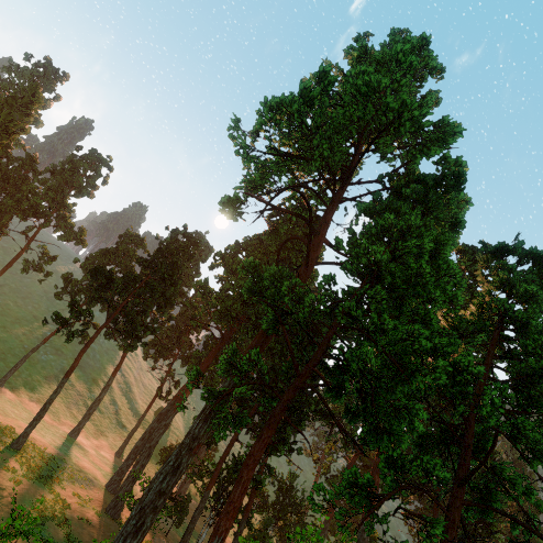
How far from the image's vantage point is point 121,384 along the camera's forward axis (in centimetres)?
6430

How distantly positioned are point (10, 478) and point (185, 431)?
174 ft

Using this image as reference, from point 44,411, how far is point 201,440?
52.4ft

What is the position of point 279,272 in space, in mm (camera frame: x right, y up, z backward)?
(368, 22, -19158)

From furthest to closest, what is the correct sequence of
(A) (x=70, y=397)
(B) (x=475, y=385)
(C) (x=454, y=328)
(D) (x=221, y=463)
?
1. (A) (x=70, y=397)
2. (D) (x=221, y=463)
3. (C) (x=454, y=328)
4. (B) (x=475, y=385)

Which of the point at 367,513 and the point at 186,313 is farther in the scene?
the point at 186,313

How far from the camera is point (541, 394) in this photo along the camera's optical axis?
17.2 m

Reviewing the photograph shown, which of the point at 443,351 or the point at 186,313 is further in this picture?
the point at 186,313

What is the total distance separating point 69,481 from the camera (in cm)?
2902

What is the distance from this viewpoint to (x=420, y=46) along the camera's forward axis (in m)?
30.0

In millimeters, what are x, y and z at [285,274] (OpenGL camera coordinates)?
(648, -94, -18750)

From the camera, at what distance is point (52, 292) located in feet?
244

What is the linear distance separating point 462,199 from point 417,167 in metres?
4.12

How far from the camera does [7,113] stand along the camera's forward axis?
42.5m

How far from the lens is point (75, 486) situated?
29.1 metres

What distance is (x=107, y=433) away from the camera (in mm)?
48857

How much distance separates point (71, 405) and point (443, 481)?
159ft

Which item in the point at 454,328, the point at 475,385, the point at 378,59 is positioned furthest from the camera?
the point at 378,59

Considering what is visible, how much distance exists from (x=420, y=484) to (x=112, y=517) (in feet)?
98.7

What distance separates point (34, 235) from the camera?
143ft

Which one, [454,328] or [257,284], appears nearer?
[257,284]

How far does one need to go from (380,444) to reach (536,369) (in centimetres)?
919

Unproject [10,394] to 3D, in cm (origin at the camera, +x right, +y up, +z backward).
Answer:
(-3000, -1400, -3843)
